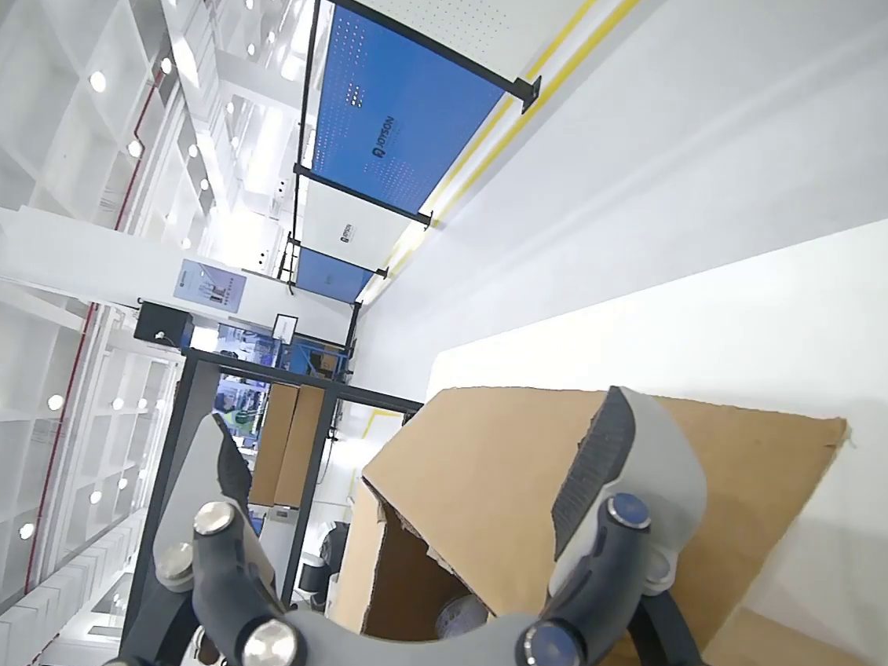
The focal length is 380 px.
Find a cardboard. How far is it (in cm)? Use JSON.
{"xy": [282, 400], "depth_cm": 92.1}
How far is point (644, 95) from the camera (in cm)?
121.1
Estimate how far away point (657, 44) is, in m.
1.20
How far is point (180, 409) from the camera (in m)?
0.82
